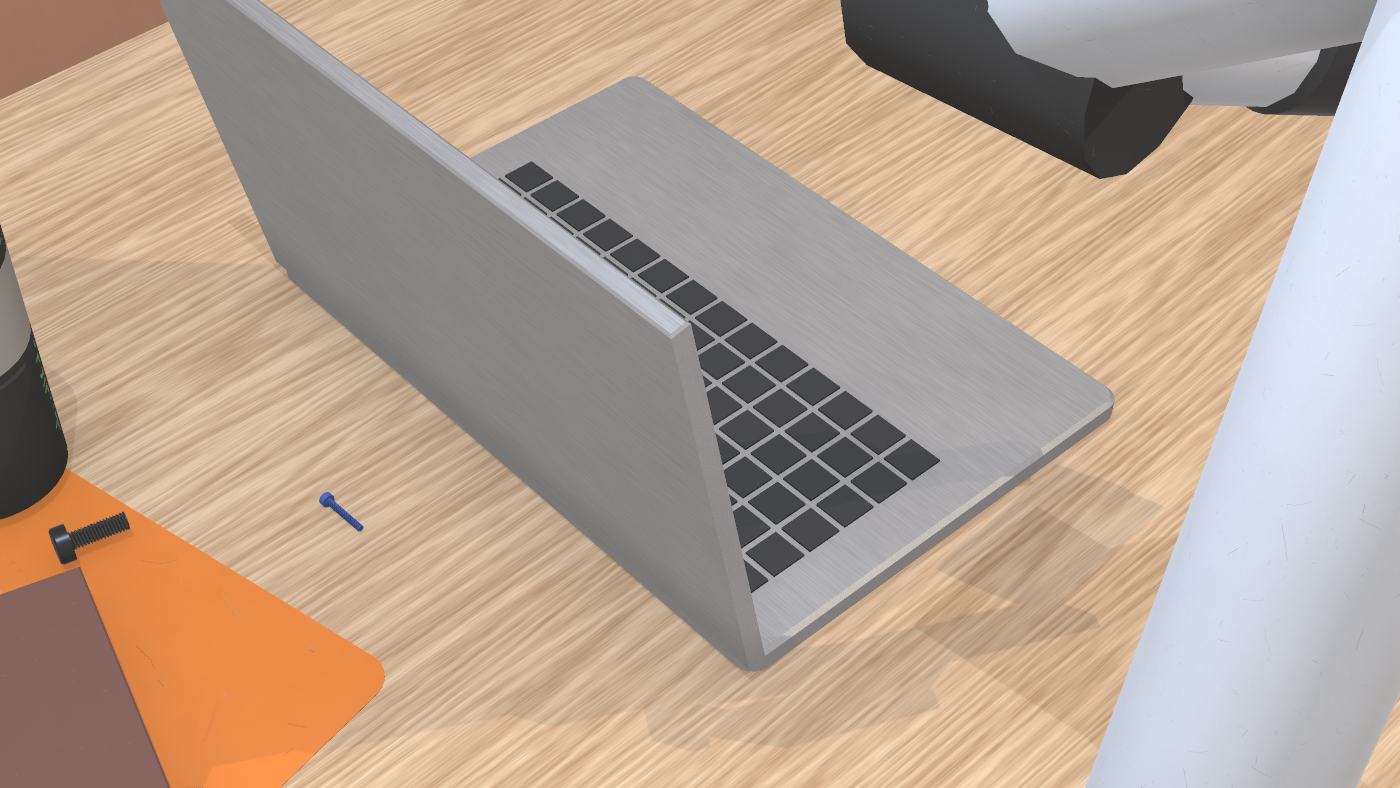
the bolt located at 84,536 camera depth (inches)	32
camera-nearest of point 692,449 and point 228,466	point 692,449
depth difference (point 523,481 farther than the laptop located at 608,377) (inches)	6
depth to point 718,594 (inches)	29
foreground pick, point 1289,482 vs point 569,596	point 1289,482
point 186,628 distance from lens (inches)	31
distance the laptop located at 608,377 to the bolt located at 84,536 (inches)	10
